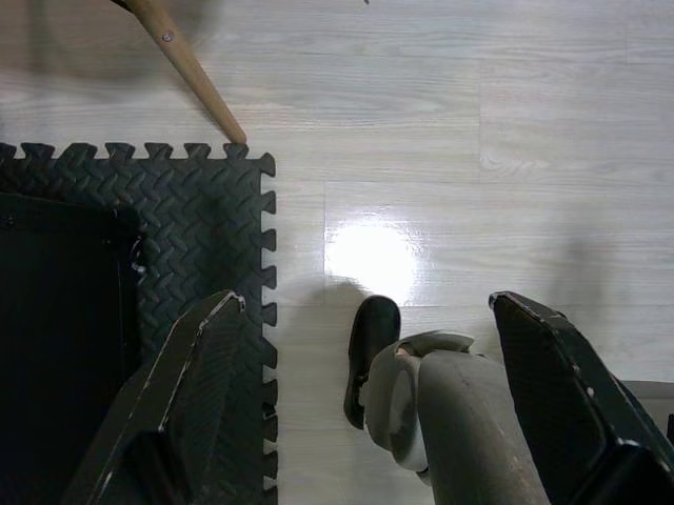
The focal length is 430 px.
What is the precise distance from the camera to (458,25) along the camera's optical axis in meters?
0.630

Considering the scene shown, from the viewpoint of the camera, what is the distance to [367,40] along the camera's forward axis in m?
0.624

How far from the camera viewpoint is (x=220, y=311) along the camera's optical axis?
0.299ft

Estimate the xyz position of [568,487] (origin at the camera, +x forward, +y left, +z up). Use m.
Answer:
(0.076, -0.041, -0.042)

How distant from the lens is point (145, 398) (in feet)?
0.229

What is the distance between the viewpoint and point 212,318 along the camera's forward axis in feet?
0.286

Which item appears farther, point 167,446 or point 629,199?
point 629,199

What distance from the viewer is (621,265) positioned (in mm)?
652

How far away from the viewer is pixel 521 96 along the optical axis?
25.17 inches

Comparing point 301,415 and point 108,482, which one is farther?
point 301,415

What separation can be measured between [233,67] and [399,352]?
48.5 cm

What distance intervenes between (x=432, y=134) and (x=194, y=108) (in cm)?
35.1

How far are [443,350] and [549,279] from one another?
44.1cm

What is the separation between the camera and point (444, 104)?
25.10 inches

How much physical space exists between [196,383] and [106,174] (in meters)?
0.632

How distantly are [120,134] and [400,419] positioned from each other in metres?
0.548

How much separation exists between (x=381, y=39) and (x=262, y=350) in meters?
0.491

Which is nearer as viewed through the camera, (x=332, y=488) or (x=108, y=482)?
(x=108, y=482)

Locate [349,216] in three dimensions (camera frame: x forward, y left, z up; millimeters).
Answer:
(625, -14, 52)

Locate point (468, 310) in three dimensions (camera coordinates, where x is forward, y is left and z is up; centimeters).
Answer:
(65.0, -19.5, -9.0)

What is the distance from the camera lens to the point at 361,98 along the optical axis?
0.628m
